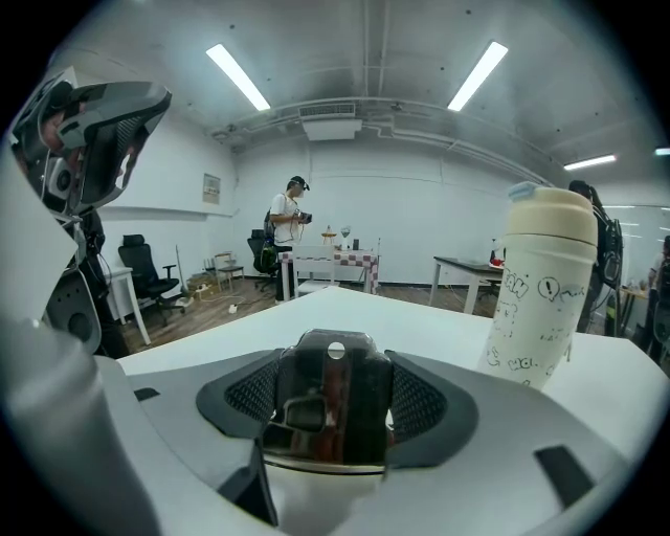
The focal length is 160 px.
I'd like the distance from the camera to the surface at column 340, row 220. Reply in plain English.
The surface at column 340, row 220 lies at roughly 2.84 m from the camera.
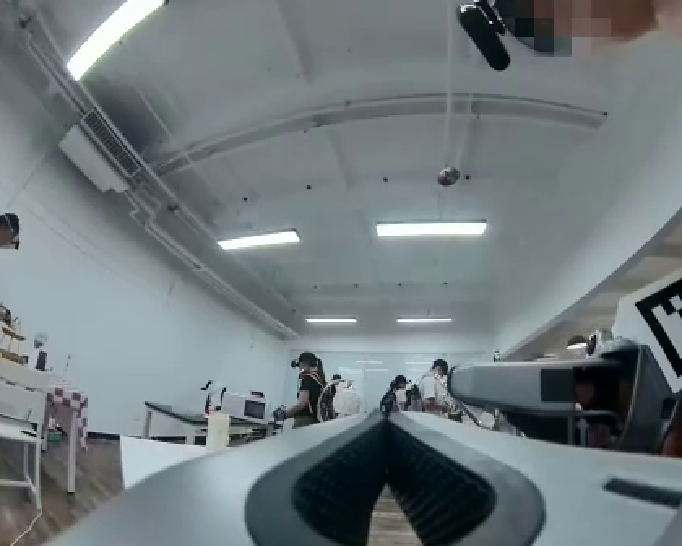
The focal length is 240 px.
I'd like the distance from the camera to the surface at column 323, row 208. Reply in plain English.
The surface at column 323, row 208 lies at roughly 3.64 m from the camera.
